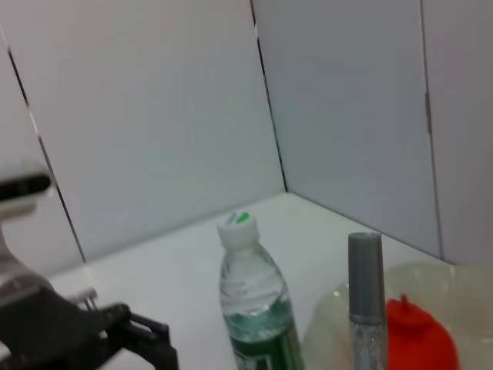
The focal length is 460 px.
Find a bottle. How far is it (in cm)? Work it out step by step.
Location: (256, 304)
Opposite edges: (220, 301), (286, 288)
Span in pixels = √((286 - 220)² + (301 - 288)²) = 67 px
Physical span ≈ 5.7 cm
Depth = focal length · physical span / span in pixels = 460 · 5.7 / 67 = 39.1 cm
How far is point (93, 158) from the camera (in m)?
0.78
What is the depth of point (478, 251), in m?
0.53
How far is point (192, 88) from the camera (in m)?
0.81
